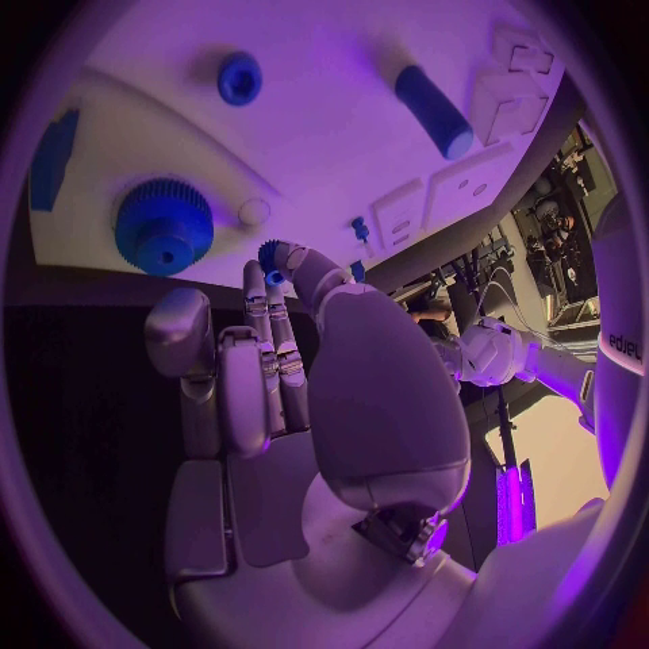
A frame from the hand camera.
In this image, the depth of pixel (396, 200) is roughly 5.9 in.
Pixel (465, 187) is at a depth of 5.8 in.
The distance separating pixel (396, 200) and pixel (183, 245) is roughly 6.9 in.
